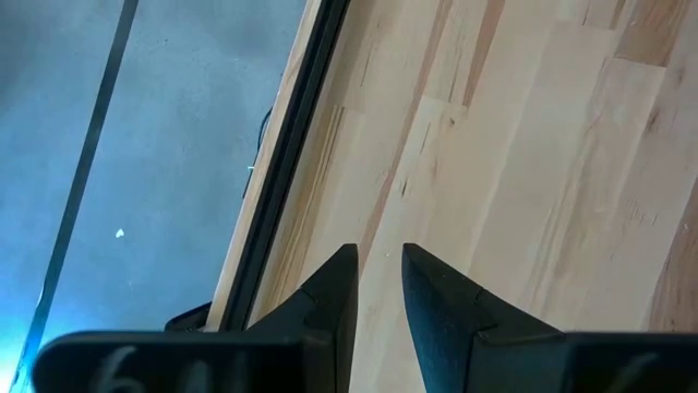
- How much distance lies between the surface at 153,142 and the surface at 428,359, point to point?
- 1.7m
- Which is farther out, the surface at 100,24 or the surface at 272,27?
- The surface at 100,24.
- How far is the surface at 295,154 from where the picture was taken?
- 0.4m.
